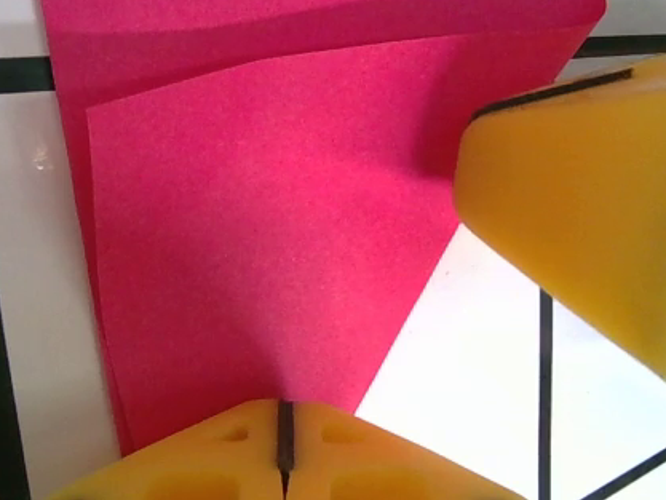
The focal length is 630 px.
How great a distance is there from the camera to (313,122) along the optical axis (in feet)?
0.29

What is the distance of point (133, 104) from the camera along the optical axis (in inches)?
2.94

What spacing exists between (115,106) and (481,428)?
92mm

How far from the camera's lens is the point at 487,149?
87mm

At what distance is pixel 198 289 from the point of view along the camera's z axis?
0.09m

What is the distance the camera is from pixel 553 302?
132 mm

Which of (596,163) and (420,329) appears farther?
(420,329)

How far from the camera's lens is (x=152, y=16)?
0.07 metres

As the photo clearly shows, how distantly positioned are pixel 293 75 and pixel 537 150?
3.3cm

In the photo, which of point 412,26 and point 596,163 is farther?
point 412,26

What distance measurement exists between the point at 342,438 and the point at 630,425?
10.3 centimetres

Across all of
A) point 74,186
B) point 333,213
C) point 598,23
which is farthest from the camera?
point 598,23

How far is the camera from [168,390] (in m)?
0.09

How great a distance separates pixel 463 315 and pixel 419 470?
4.8 cm

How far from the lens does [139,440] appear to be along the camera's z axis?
85 millimetres

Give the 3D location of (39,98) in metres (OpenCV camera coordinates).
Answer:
(-0.034, -0.018, 0.070)

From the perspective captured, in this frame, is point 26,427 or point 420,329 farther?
point 420,329

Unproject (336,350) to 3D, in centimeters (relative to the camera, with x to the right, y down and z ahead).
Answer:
(0.0, 1.6, 10.0)

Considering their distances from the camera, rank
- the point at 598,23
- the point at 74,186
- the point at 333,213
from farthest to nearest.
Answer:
the point at 598,23 > the point at 333,213 > the point at 74,186

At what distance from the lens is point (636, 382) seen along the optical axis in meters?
0.15

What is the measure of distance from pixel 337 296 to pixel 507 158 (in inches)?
1.27

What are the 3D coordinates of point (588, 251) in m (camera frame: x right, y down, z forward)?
(0.030, 0.000, 0.076)

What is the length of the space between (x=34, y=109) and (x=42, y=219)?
13 millimetres
